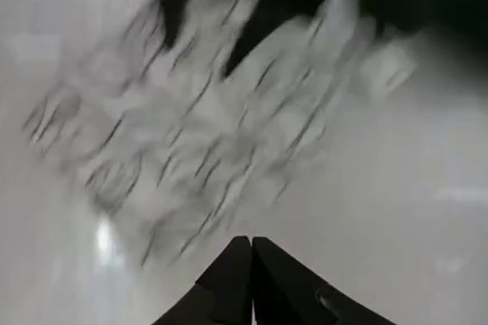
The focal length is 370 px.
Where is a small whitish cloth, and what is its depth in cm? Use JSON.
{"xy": [183, 144], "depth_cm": 30.7}
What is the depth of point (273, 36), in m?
0.318
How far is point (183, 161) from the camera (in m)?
0.306
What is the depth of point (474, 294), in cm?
32.8
